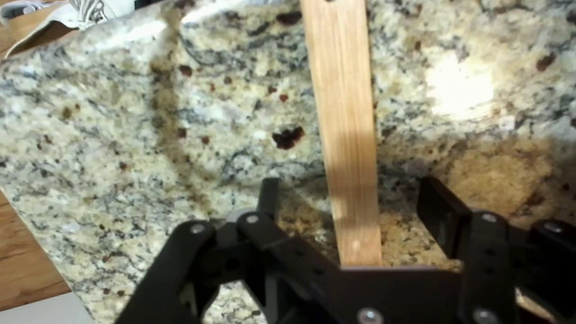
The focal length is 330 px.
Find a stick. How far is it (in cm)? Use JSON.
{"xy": [335, 19], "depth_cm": 12.7}
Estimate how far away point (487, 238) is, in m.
0.102
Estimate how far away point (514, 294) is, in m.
0.077
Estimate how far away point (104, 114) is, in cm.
14.8
